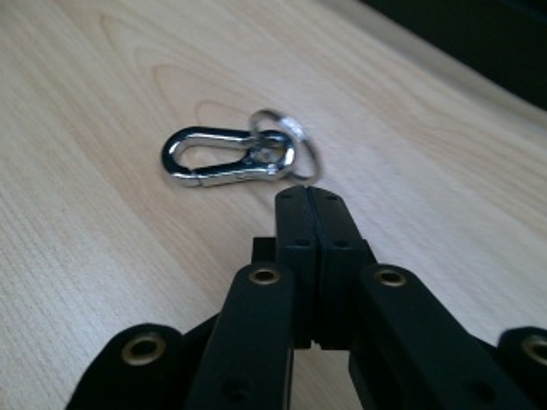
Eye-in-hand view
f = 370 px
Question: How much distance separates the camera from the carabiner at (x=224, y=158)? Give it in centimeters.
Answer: 13.7

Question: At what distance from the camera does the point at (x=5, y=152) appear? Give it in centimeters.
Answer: 14.2

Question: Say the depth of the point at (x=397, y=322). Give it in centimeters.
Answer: 6.0

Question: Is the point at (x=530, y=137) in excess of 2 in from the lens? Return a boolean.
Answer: True

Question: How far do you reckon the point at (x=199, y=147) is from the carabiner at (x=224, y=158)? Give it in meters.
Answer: 0.011

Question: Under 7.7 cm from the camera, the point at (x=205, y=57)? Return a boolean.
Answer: False

